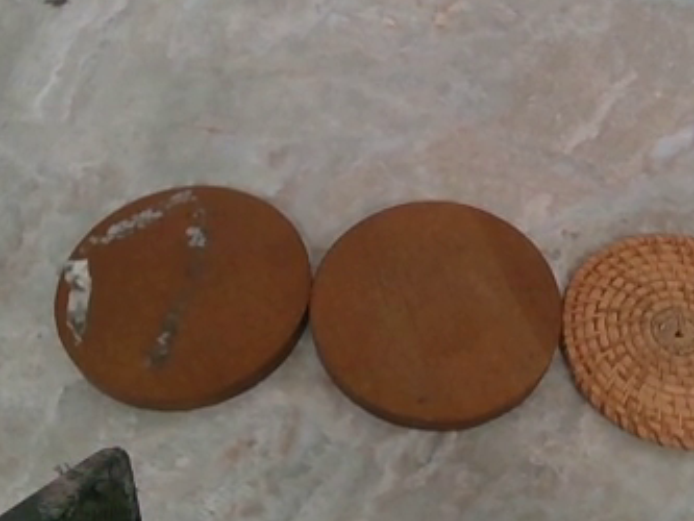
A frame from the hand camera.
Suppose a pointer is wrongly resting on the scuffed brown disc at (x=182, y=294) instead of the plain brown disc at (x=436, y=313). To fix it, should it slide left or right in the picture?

right

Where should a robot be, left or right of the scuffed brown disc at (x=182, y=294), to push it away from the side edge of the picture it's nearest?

left

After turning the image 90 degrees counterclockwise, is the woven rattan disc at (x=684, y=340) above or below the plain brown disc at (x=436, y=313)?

above

